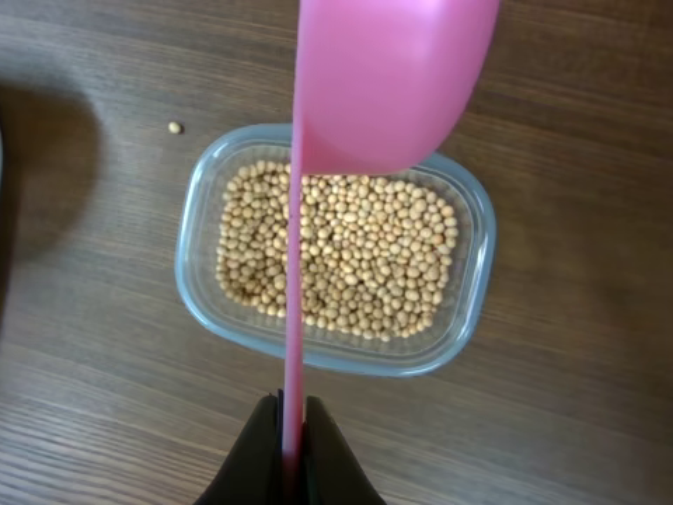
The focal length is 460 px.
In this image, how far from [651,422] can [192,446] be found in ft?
1.00

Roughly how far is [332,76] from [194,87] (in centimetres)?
22.6

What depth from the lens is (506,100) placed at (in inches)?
11.73

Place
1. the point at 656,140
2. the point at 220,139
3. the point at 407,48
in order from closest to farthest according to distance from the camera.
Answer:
the point at 407,48 → the point at 220,139 → the point at 656,140

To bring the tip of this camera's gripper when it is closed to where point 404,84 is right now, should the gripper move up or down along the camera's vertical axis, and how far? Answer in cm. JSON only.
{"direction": "up", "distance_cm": 7.5}

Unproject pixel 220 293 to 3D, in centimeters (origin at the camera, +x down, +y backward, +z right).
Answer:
(2.4, -26.1, -6.8)

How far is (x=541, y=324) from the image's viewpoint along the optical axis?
1.003 feet

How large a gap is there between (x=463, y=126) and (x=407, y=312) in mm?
126

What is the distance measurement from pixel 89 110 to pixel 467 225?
0.865 ft

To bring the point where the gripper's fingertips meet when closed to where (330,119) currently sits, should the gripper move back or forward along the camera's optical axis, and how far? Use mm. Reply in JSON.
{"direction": "forward", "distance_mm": 21}

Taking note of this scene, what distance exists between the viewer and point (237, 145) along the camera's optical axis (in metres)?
0.23

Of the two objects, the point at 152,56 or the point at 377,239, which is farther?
the point at 152,56

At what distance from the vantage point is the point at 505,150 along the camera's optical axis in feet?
0.98

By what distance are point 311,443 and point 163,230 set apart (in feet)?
0.88

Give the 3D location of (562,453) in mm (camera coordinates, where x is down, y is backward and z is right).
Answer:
(132, -311, 147)

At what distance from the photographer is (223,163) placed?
0.24 metres

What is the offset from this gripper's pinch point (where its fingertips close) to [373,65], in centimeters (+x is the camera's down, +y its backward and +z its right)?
(-7.9, -1.5, 1.8)

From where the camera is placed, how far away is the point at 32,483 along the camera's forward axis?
1.056 feet

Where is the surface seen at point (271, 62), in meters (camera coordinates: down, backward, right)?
(-0.127, -0.299, -0.044)

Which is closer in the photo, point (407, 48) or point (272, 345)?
point (407, 48)

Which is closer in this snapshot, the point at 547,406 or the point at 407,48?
the point at 407,48

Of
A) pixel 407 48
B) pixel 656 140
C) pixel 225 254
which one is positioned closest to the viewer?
pixel 407 48

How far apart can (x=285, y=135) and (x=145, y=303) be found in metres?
0.17

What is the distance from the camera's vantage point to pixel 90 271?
1.019 feet

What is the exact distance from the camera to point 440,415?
31.1 centimetres

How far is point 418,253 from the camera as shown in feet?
0.87

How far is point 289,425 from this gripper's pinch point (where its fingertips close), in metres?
0.02
